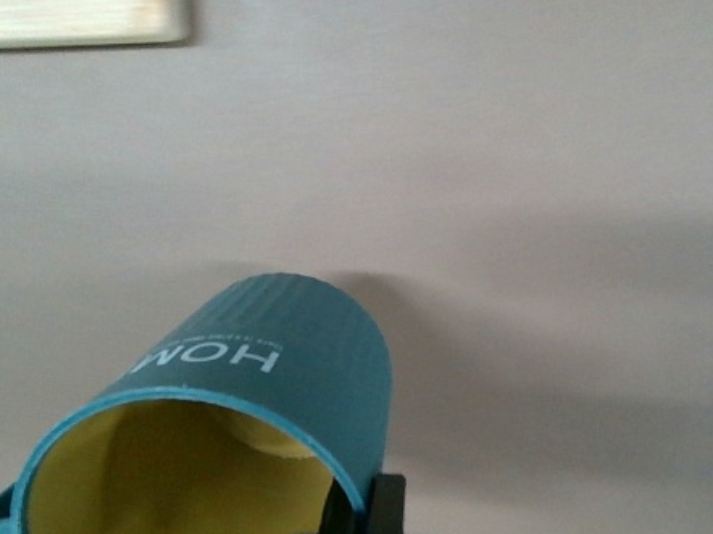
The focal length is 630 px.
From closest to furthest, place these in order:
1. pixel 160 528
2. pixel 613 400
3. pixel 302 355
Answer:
pixel 302 355, pixel 160 528, pixel 613 400

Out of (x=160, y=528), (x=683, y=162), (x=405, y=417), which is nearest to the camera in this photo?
(x=160, y=528)

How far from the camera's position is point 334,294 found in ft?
0.666

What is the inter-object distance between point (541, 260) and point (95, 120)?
19.8 centimetres

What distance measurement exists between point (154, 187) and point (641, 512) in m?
0.259

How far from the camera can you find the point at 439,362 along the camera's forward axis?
0.270 m

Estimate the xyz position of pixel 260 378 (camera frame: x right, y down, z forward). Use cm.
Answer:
(-2.2, 2.5, 14.4)

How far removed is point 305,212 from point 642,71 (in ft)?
0.475

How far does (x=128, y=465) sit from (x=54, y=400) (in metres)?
0.148

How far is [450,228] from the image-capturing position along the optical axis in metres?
0.257

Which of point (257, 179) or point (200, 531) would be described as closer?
point (200, 531)

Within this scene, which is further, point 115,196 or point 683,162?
point 115,196

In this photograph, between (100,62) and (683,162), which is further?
(100,62)

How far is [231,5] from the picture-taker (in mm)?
256

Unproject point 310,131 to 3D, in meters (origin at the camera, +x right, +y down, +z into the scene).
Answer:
(-0.018, -0.055, 0.260)

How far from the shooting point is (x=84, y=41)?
0.265 meters

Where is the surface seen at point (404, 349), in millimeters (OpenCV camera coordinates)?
(21, 36, 272)

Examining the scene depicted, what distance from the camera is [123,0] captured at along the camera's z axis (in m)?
0.255

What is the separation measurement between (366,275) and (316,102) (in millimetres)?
74

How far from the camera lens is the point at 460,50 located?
24.2 cm

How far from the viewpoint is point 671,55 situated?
22.6 cm

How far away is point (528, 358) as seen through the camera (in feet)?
0.858

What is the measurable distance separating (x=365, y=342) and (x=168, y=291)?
0.130 meters
